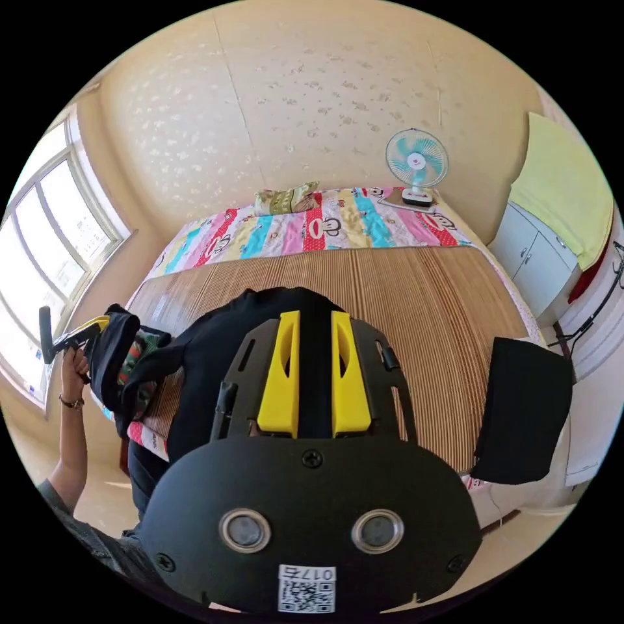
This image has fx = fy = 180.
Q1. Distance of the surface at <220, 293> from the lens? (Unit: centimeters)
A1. Maybe 73.3 cm.

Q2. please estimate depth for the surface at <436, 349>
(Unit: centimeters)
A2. The depth is 43.2 cm.

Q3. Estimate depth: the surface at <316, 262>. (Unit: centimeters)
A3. The camera is 73.0 cm from the surface at <316, 262>.

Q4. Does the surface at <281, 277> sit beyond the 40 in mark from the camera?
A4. No

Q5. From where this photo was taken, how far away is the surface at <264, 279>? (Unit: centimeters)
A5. Maybe 73.4 cm.

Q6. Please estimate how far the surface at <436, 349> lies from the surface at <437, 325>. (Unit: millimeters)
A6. I'd say 82 mm.

